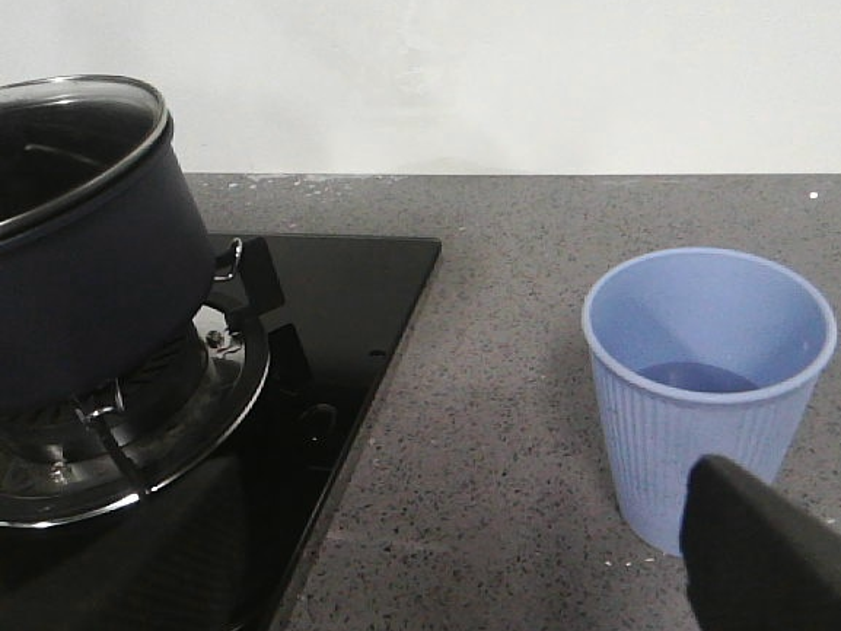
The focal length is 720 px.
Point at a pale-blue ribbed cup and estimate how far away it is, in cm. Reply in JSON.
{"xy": [710, 341], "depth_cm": 29.7}
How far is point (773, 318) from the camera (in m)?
0.270
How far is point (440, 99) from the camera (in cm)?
53.7
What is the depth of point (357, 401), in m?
0.379
